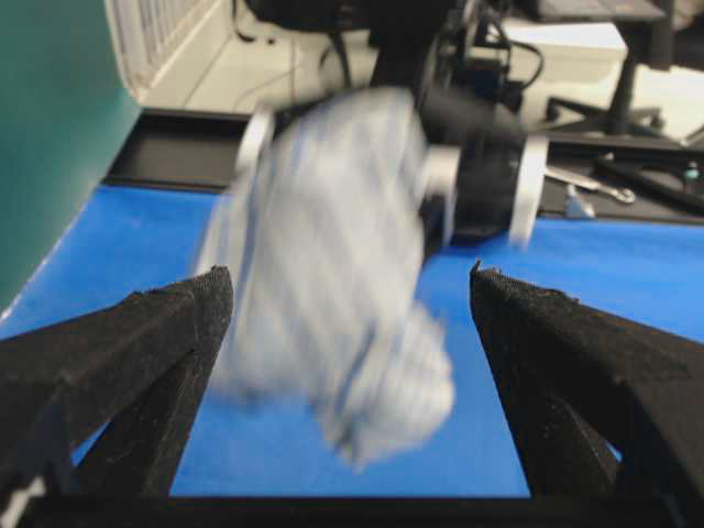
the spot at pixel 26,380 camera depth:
93 millimeters.
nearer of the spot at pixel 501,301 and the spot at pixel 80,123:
The spot at pixel 501,301.
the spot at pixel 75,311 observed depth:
604 millimeters.
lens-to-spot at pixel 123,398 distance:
105 millimeters.
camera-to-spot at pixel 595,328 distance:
116 millimeters.
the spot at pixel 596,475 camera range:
123 millimeters.
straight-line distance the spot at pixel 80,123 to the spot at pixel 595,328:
738 millimeters.
